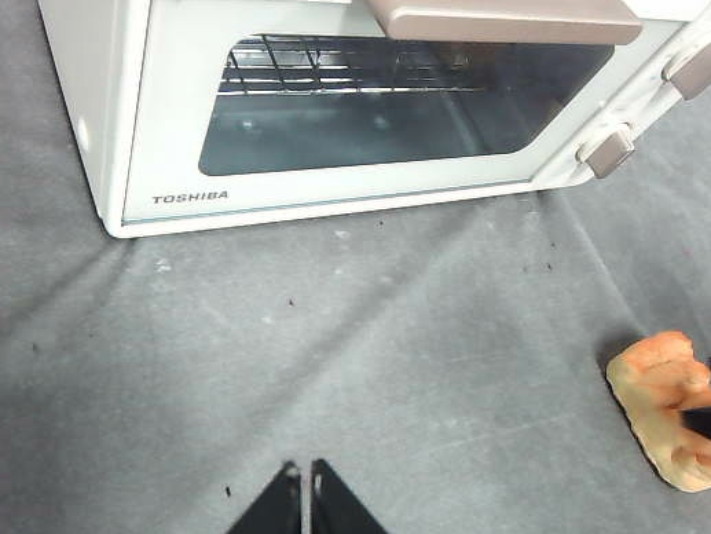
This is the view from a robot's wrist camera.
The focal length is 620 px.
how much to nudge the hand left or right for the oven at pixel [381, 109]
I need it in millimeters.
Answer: About 54 millimeters right, I think.
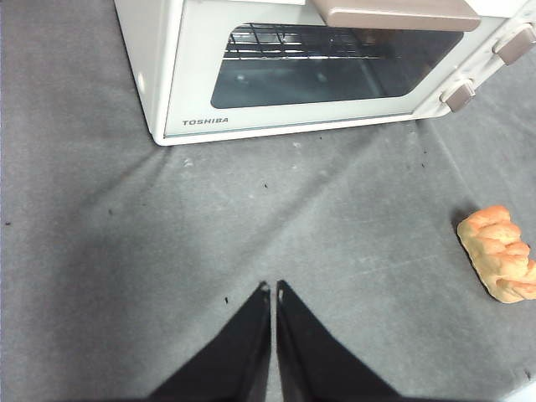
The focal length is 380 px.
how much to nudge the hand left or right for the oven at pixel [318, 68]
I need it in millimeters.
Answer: About 53 millimeters right, I think.
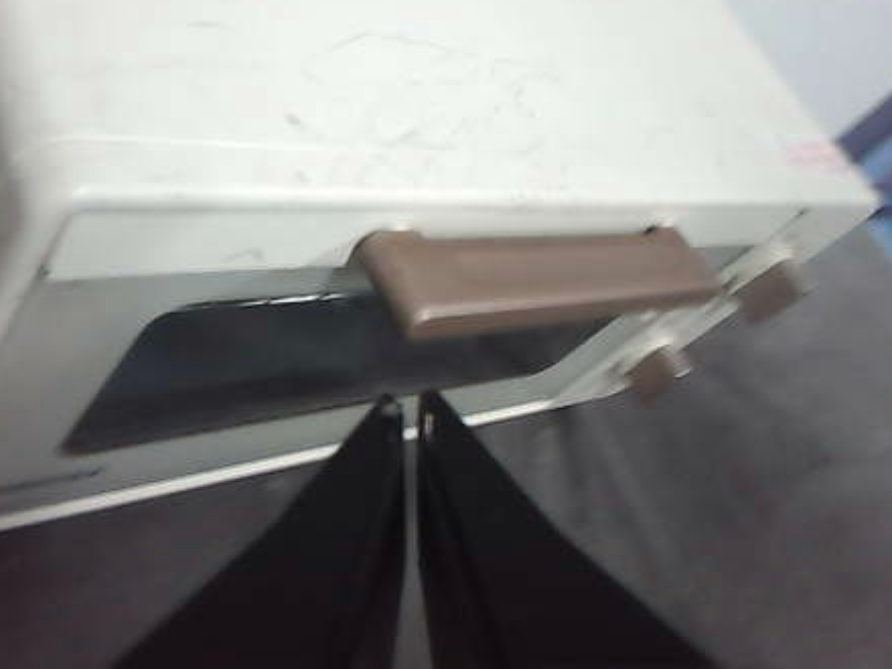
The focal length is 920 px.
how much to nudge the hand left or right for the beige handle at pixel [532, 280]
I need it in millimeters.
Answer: About 32 millimeters right, I think.
